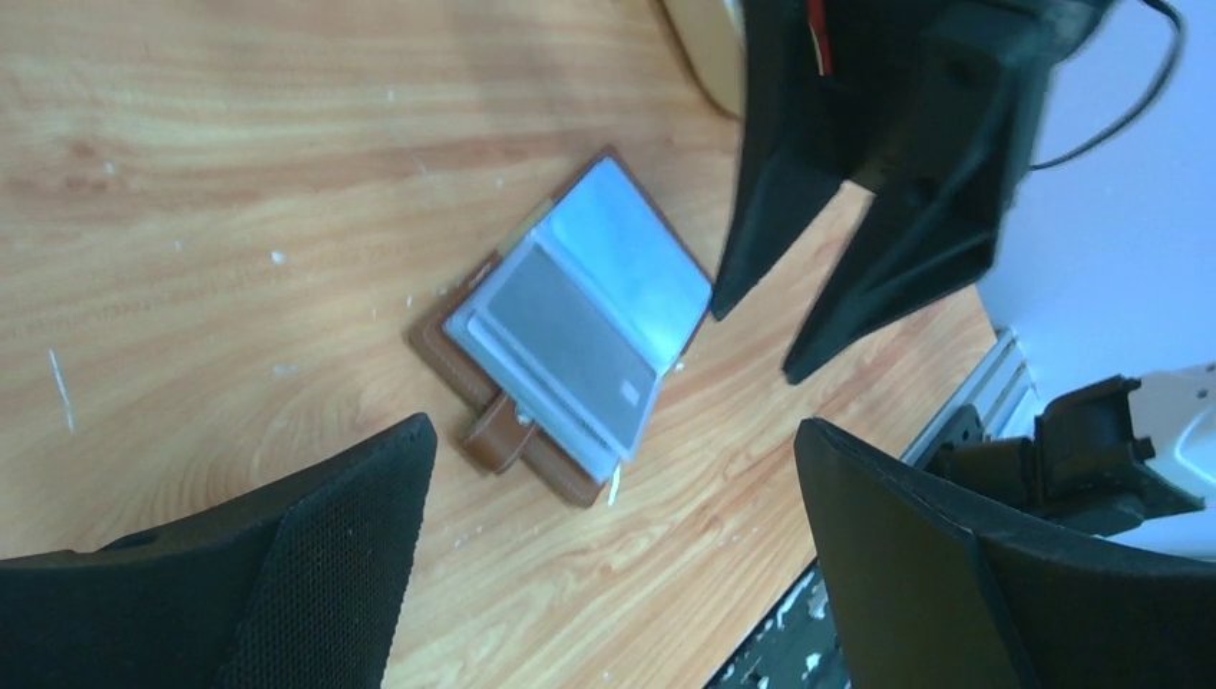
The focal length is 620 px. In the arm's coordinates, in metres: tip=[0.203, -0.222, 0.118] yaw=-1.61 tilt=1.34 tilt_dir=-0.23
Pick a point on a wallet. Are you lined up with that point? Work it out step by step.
Wallet: at (504, 438)
Spot straight below the gripper: (433, 488)
Gap right in the picture ≈ 0.020 m
Gap up in the picture ≈ 0.020 m
Picture right, in the arm's axes = (cos(yaw), sin(yaw)) = (cos(-1.61), sin(-1.61)) = (-0.039, -0.999)
Picture up, in the arm's axes = (-sin(yaw), cos(yaw)) = (0.999, -0.039)
Move = gap right * picture right + gap up * picture up = 0.020 * (-0.039, -0.999) + 0.020 * (0.999, -0.039) = (0.019, -0.021) m
Target = tip + move = (0.203, -0.222) + (0.019, -0.021) = (0.222, -0.243) m
Length of the move = sqrt(0.019^2 + (-0.021)^2) = 0.028 m
Lined up (within 0.02 m)? 0.028 >= 0.02, so no
